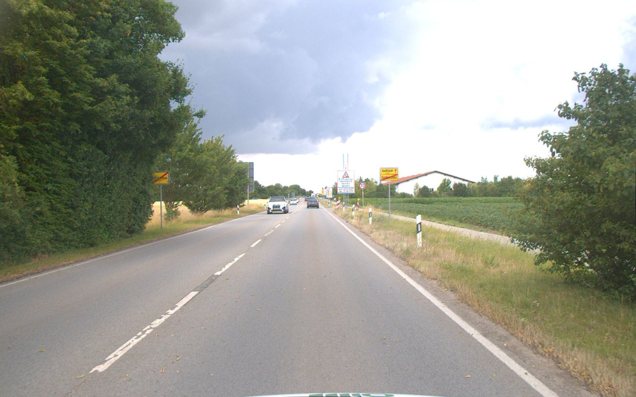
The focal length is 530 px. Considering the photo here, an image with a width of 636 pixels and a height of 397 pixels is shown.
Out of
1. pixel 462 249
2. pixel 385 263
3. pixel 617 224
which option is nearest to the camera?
pixel 617 224

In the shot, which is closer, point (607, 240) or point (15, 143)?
point (607, 240)

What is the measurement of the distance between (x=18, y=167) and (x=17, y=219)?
5.27 ft

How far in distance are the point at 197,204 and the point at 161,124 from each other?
70.9ft

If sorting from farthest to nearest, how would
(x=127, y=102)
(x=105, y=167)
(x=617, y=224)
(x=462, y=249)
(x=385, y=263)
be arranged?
(x=105, y=167)
(x=127, y=102)
(x=462, y=249)
(x=385, y=263)
(x=617, y=224)

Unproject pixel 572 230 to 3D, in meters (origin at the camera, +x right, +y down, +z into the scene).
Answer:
(3.88, 0.53, 8.34)

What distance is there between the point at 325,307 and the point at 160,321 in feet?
7.37

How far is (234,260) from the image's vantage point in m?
13.0

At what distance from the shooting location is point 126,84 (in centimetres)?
1705

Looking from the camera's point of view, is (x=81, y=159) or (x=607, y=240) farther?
(x=81, y=159)

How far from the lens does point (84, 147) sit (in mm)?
15907

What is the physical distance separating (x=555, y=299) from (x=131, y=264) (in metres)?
9.75

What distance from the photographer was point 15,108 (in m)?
12.8

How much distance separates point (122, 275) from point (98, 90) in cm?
699

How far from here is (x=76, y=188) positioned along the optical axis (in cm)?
1611

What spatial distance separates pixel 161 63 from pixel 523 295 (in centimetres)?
1289

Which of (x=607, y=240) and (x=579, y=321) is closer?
(x=579, y=321)

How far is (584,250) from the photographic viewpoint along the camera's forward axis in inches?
334

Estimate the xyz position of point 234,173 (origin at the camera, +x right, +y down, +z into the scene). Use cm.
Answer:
(-748, -176, 4520)

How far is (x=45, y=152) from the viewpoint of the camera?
14110 mm

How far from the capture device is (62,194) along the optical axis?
604 inches

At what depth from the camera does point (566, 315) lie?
6.46 m

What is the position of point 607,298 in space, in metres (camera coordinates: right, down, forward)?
(3.82, 1.32, 7.19)
